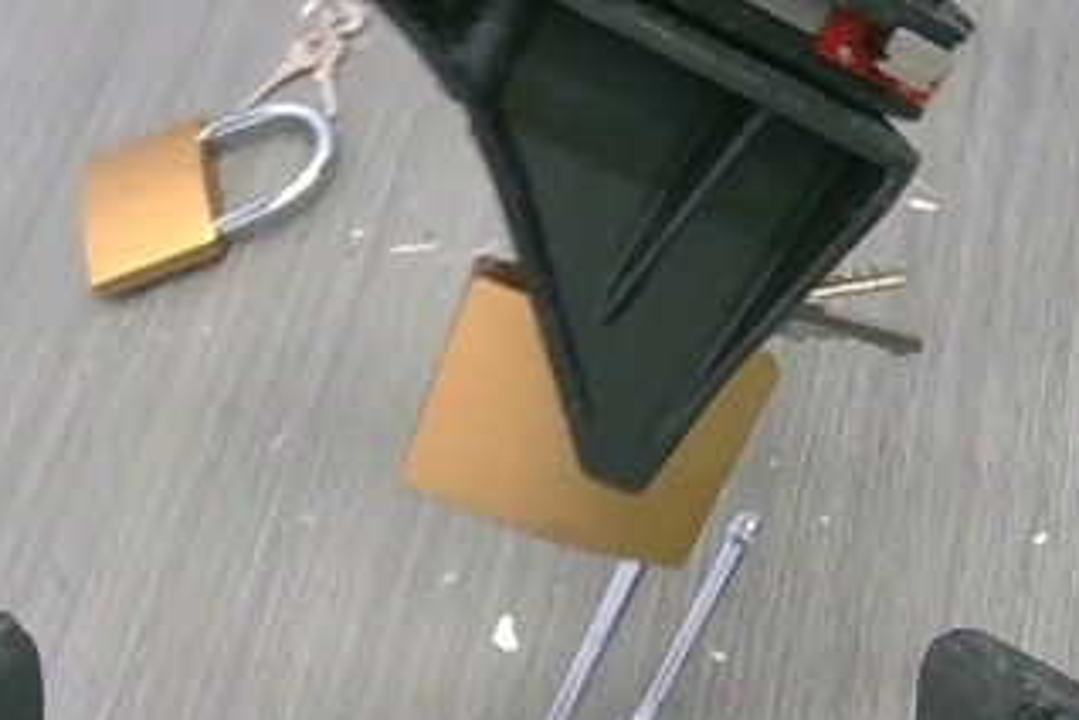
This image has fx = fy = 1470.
- physical length of the brass padlock @ (154, 222): 10 centimetres
- the brass padlock @ (154, 222) distance from viewpoint: 54 centimetres
